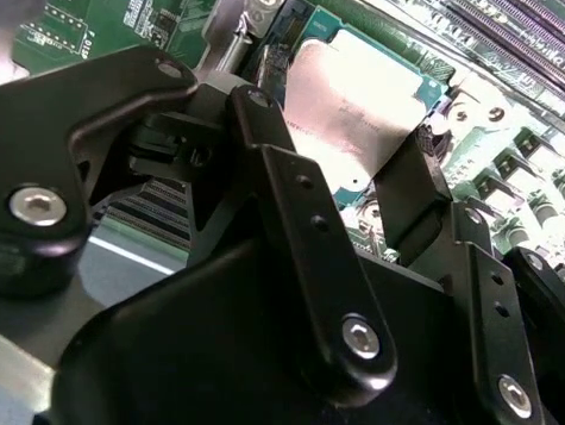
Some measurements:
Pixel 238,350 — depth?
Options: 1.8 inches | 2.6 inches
2.6 inches
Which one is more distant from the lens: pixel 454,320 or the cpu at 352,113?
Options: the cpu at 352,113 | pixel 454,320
the cpu at 352,113
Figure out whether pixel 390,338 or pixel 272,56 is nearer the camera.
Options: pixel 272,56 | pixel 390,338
pixel 390,338
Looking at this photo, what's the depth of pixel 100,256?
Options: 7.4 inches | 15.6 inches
7.4 inches
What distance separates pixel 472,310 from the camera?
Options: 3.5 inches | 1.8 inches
3.5 inches
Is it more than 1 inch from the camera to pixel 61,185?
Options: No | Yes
Yes
